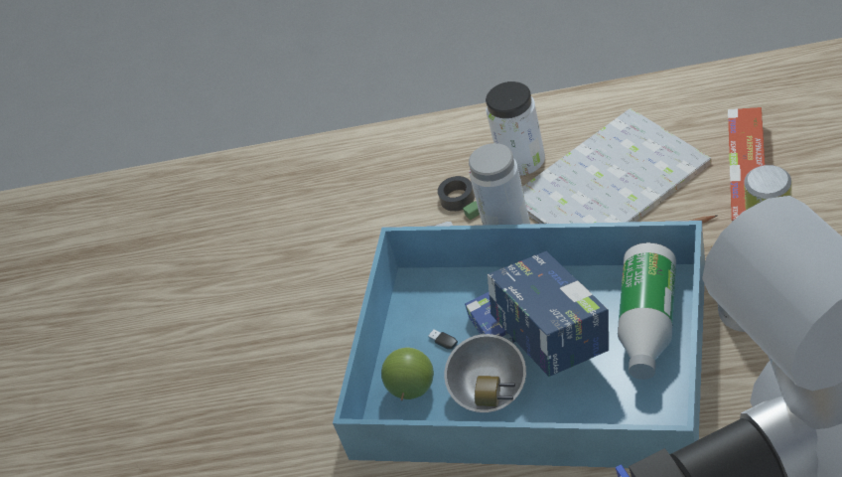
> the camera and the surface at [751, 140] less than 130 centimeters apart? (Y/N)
N
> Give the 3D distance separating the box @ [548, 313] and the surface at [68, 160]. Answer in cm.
I get 209 centimeters.
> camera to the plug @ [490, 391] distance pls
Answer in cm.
It's about 154 centimeters away.
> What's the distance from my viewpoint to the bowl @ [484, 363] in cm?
Somewhere near 159 centimeters.
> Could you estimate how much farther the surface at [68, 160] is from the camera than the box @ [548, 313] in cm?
About 180 centimeters further away.
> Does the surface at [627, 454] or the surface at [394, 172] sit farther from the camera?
The surface at [394, 172], I'd say.
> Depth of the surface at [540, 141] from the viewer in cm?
The surface at [540, 141] sits about 180 centimeters away.
